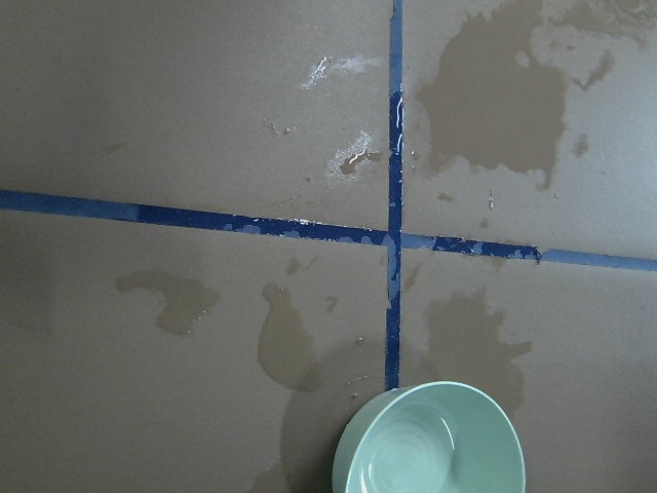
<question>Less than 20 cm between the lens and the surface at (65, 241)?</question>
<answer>no</answer>
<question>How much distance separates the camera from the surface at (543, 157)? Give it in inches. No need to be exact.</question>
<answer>approximately 15 in</answer>
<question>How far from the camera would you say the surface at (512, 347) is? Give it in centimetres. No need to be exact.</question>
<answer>approximately 35 cm</answer>
